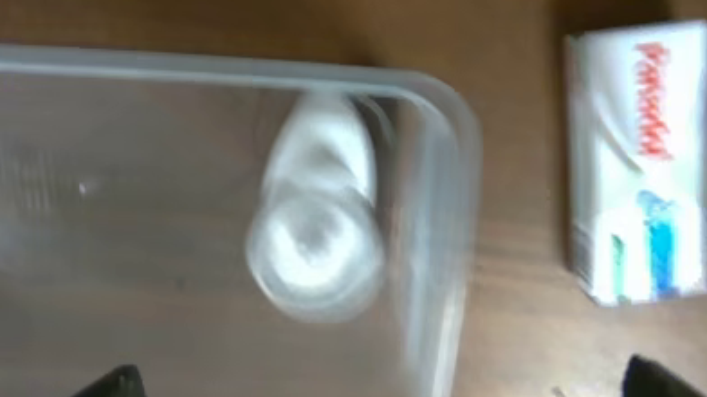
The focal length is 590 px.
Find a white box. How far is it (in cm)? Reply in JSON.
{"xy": [639, 67], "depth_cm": 24.1}
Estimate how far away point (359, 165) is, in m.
0.177
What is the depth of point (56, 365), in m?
0.308
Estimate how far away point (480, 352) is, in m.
0.307
